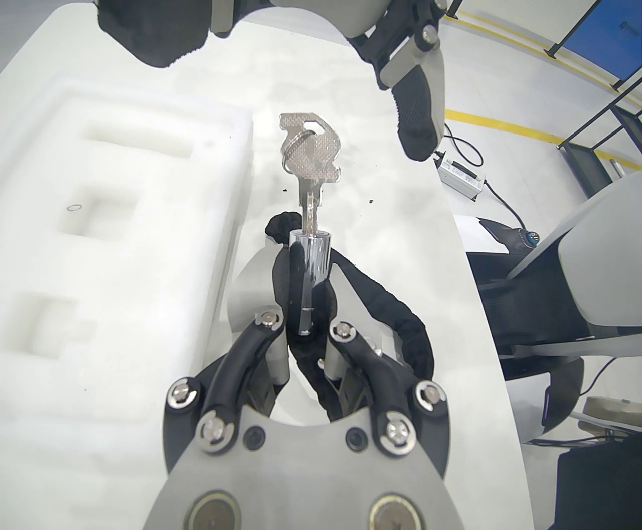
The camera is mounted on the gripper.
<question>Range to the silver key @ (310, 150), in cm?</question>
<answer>Roughly 9.4 cm</answer>
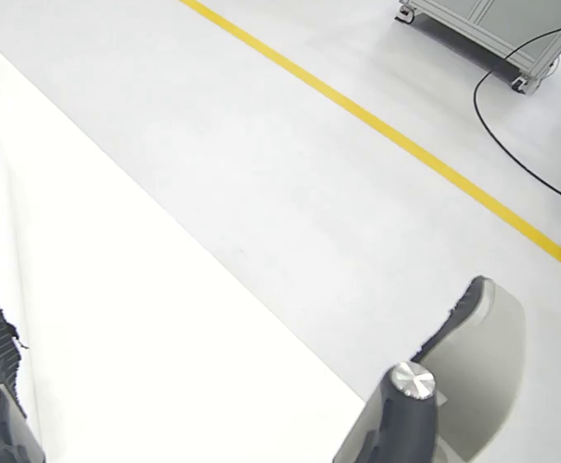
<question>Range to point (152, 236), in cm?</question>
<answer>Roughly 36.8 cm</answer>
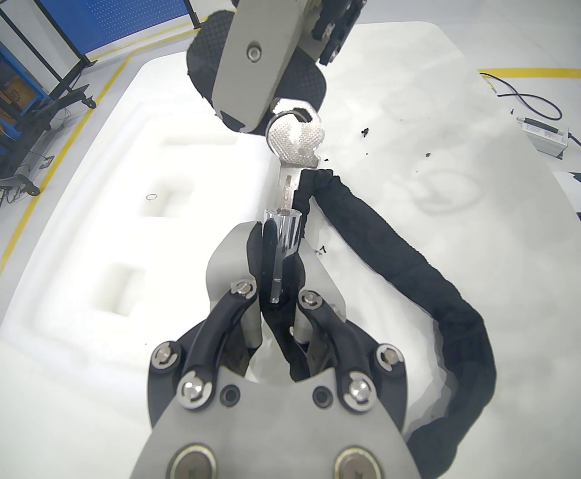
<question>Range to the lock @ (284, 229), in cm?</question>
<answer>Roughly 10.0 cm</answer>
